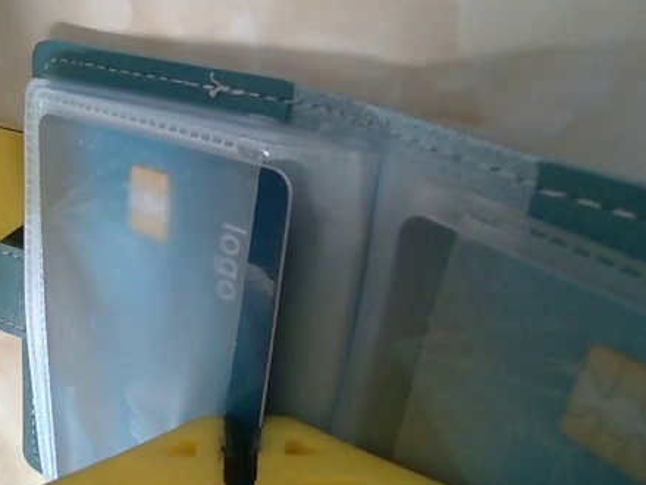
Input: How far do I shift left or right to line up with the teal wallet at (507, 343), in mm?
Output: Right 32 mm
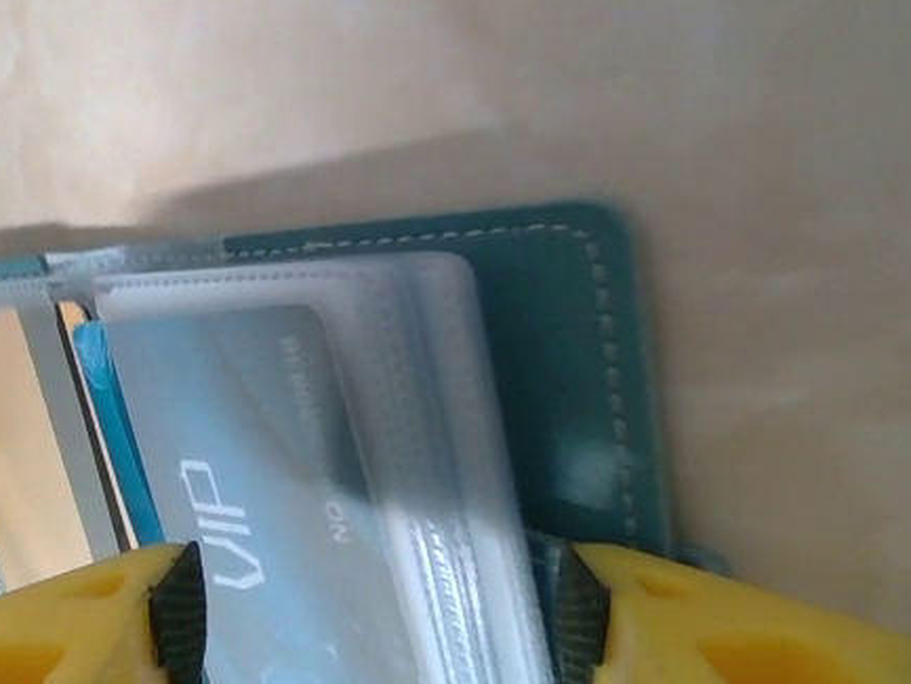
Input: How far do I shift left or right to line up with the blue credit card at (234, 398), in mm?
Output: Left 19 mm
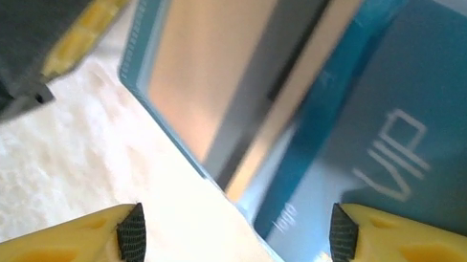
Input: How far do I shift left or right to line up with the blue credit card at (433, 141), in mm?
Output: Right 39 mm
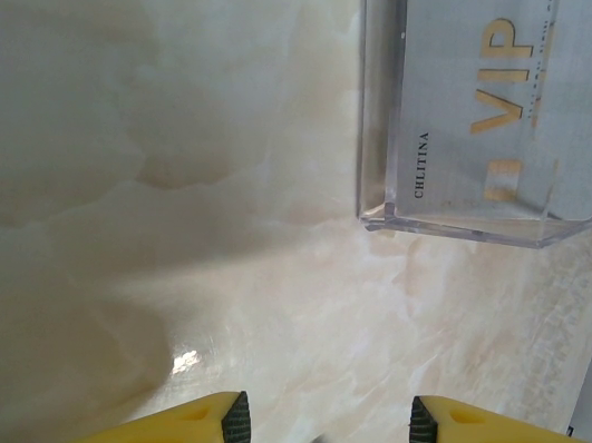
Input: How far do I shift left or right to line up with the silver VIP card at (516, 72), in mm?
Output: Right 45 mm
